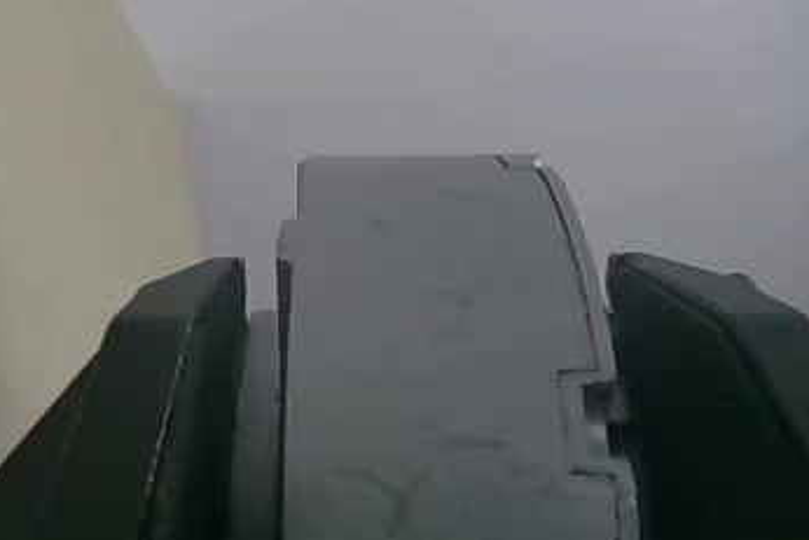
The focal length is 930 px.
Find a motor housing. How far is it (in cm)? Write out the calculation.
Location: (445, 459)
Edges: (281, 458), (623, 458)
Span in pixels = 623 - 281 = 342 px
Real span: about 2.7 cm
Distance = focal length * real span / span in pixels = 930 * 2.7 / 342 = 7.3 cm
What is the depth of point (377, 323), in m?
0.09
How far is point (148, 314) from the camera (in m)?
0.08
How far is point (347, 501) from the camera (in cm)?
7.2
